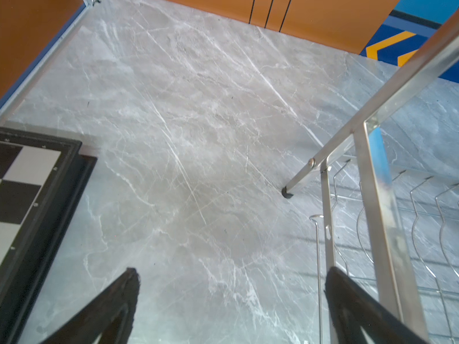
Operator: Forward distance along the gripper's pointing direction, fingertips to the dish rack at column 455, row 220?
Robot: 17 centimetres
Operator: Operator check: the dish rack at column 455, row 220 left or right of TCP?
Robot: right
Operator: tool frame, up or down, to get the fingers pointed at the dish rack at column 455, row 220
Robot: down
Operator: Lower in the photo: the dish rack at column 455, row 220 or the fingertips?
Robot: the fingertips
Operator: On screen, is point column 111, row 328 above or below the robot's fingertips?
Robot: below
